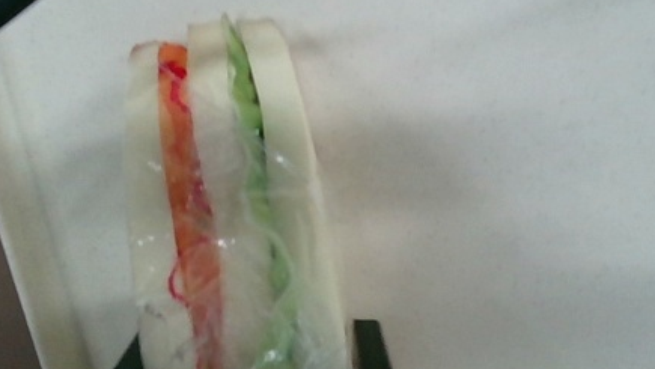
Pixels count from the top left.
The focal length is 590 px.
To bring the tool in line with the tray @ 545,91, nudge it right.
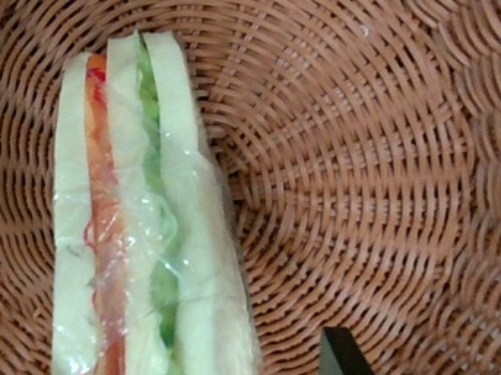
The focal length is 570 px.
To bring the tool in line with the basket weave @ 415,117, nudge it right.
